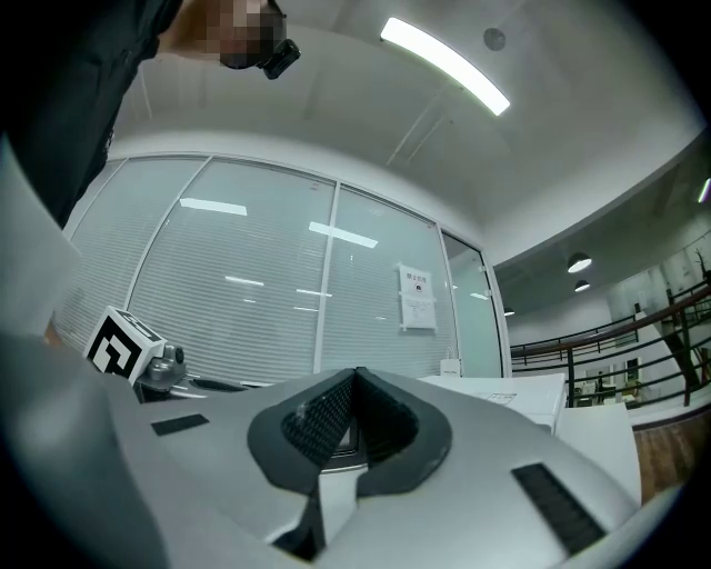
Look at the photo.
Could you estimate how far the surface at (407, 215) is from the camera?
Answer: From the lens, the surface at (407, 215) is about 148.0 centimetres away.
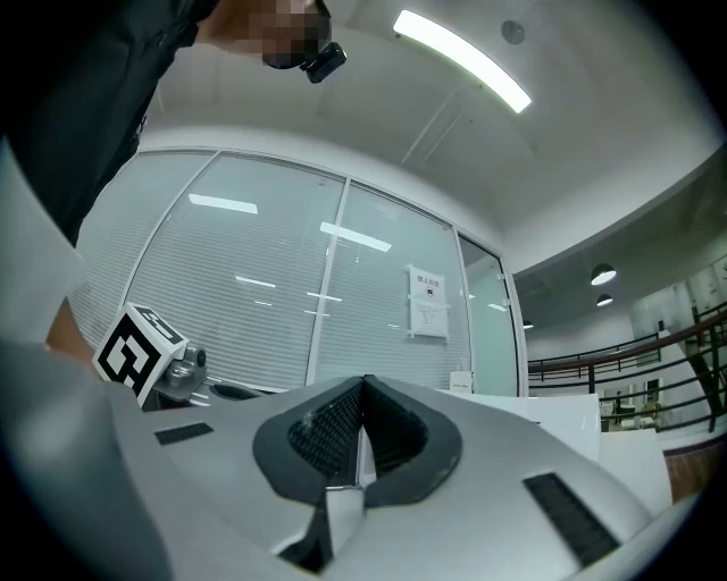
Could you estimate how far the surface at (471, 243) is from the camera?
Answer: From the lens, the surface at (471, 243) is about 166.9 centimetres away.
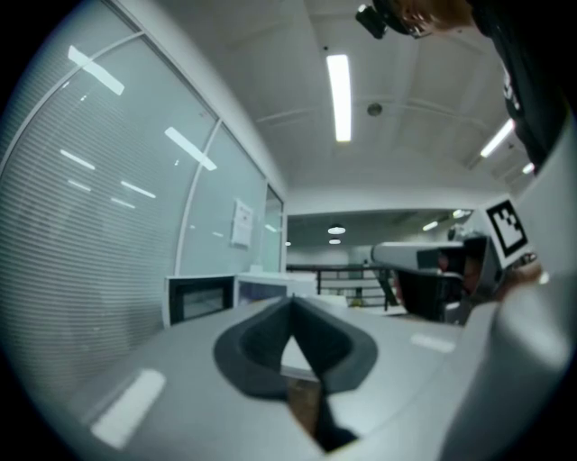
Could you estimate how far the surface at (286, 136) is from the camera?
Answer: From the lens, the surface at (286, 136) is about 241.1 centimetres away.
